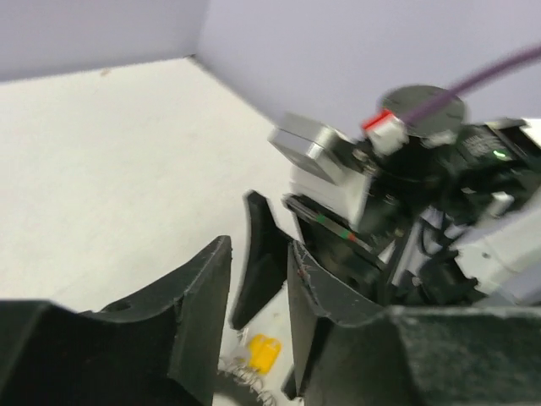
Give the depth of point column 177, row 18 relative to the camera. Report lengths in cm. Leave out the unit.

78.5

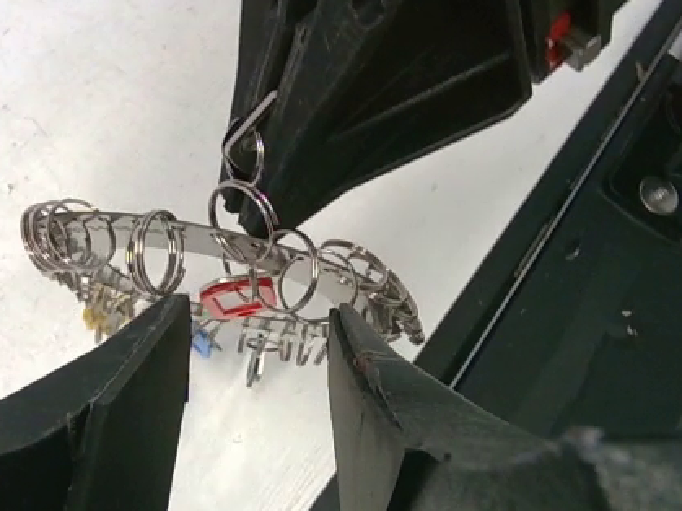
Give the depth of point column 617, row 215 relative to the camera. Report lengths in cm. Leave out the unit.

48.3

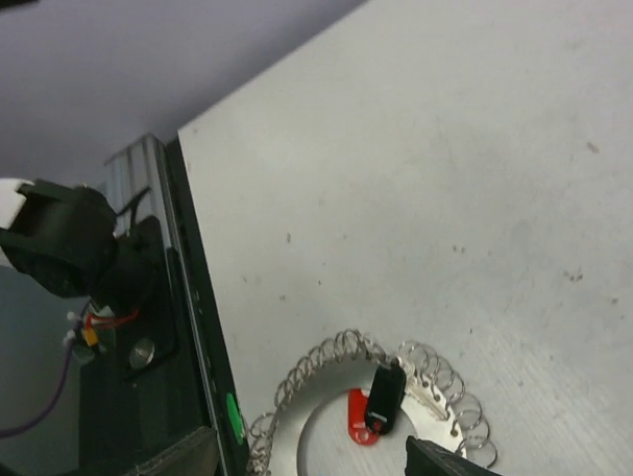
Give the depth of point column 80, row 443 relative to the camera. Report lengths in cm. Leave out the unit.

37.4

